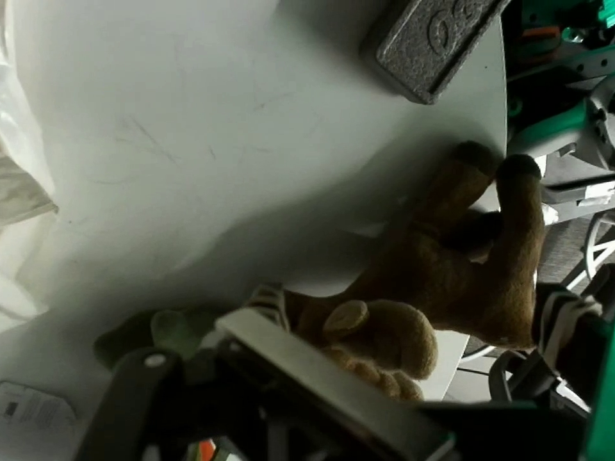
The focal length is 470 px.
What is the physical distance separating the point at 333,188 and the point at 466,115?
0.102 meters

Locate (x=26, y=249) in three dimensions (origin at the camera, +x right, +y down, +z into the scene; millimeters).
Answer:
(-163, 11, 279)

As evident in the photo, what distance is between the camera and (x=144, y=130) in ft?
0.893

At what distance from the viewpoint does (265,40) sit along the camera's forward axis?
10.53 inches

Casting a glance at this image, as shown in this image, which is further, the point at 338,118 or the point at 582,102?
the point at 582,102

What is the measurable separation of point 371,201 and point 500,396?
0.664 m

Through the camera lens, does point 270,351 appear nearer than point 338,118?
Yes

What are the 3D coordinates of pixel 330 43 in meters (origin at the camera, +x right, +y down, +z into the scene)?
(0.014, -0.109, 0.274)

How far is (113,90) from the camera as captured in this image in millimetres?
262

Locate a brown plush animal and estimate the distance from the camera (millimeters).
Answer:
(453, 275), 282 millimeters

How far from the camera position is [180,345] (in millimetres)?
288

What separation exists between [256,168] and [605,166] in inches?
13.11

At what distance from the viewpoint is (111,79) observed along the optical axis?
0.851ft

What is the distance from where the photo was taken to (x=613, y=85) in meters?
0.432

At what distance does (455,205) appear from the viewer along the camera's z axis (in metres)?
0.301

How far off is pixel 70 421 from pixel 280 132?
0.251 metres

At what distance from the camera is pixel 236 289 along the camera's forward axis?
32.3 cm

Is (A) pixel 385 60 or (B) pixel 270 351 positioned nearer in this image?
(B) pixel 270 351
